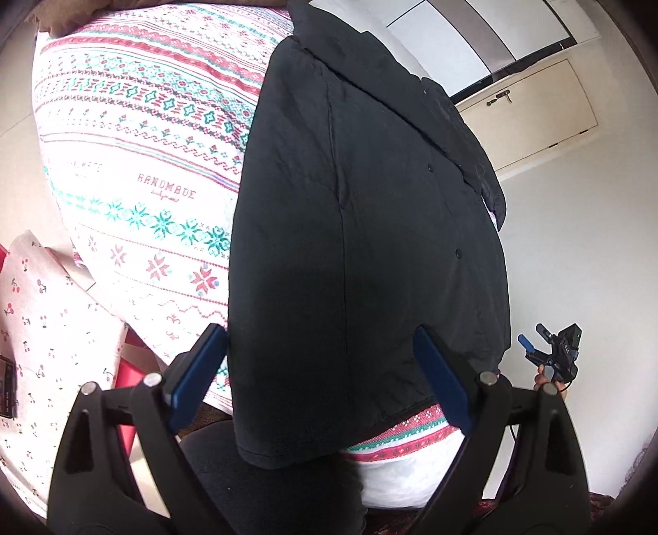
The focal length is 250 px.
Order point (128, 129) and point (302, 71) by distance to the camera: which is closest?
point (128, 129)
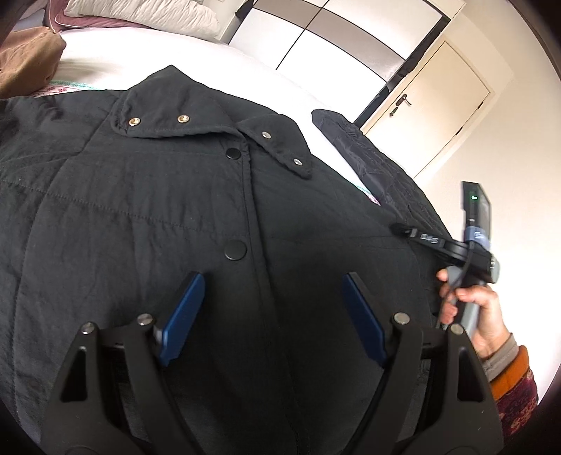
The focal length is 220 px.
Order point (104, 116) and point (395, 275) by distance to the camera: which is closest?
point (104, 116)
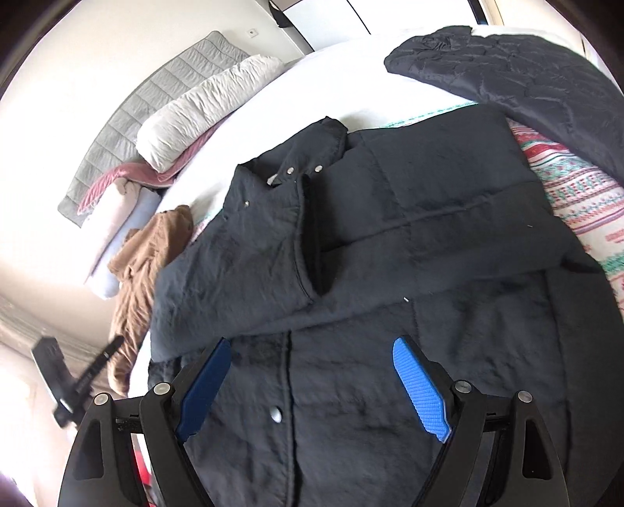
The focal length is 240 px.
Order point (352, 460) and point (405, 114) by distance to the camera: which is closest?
point (352, 460)
